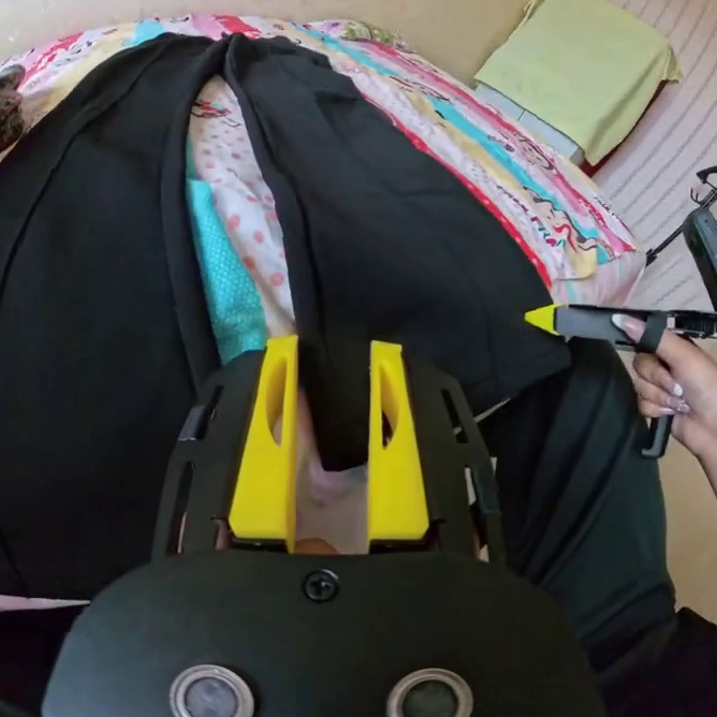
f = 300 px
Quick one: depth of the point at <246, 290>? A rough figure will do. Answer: Looks like 16 centimetres.
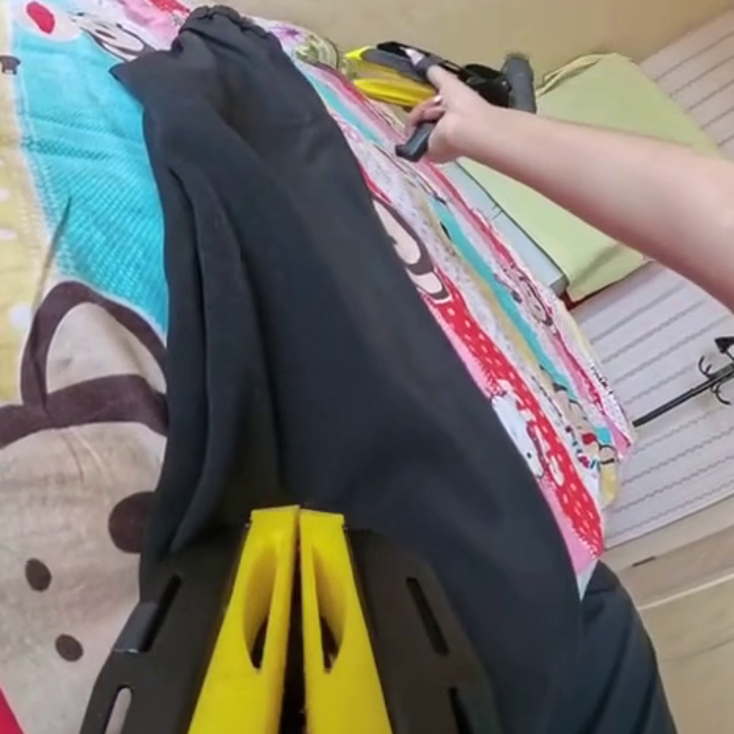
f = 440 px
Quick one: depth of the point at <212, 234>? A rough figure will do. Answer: Looks like 20 centimetres.
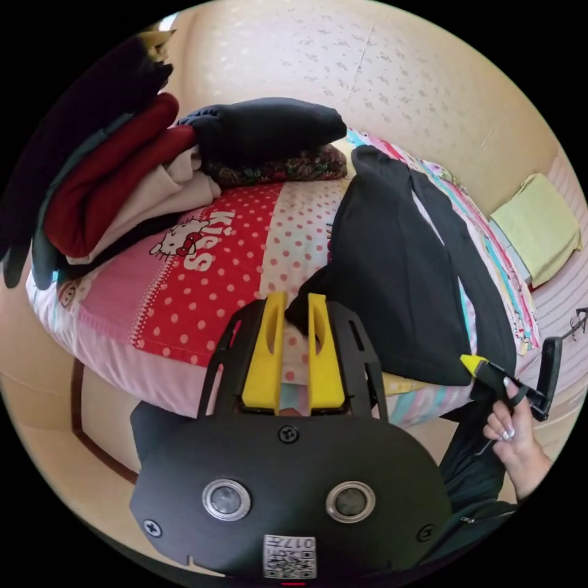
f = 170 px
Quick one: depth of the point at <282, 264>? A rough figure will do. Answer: Looks like 20 centimetres.
